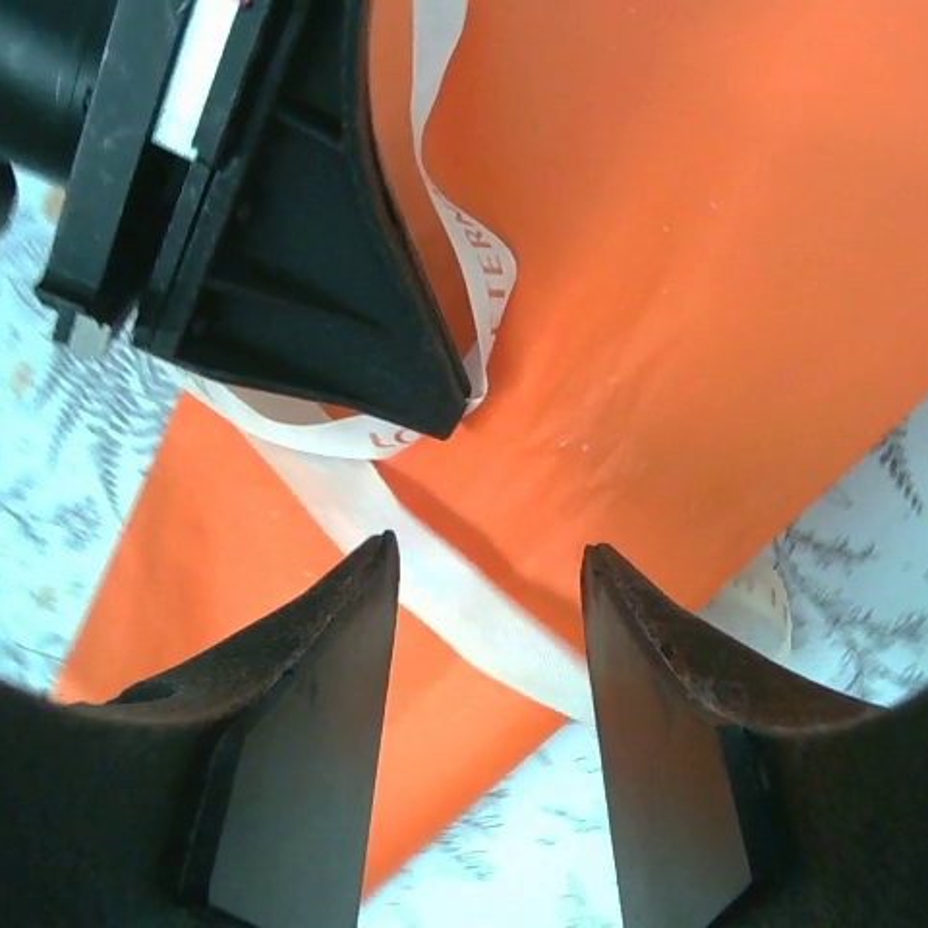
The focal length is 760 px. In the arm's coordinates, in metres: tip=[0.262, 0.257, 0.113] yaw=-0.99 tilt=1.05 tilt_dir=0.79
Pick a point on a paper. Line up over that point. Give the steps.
Paper: pixel (783, 271)
Going straight down, the gripper lands at: (567, 563)
Gap right in the picture ≈ 0.058 m
Gap up in the picture ≈ 0.074 m
Picture right, in the arm's axes = (cos(yaw), sin(yaw)) = (cos(-0.99), sin(-0.99)) = (0.549, -0.836)
Picture up, in the arm's axes = (-sin(yaw), cos(yaw)) = (0.836, 0.549)
Move = gap right × picture right + gap up × picture up = 0.058 × (0.549, -0.836) + 0.074 × (0.836, 0.549) = (0.094, -0.008) m
Goal = tip + move = (0.262, 0.257) + (0.094, -0.008) = (0.356, 0.249) m
Distance to move = √(0.094² + (-0.008)²) = 0.094 m
Lined up before the move (within 0.02 m)? 0.094 ≥ 0.02, so no
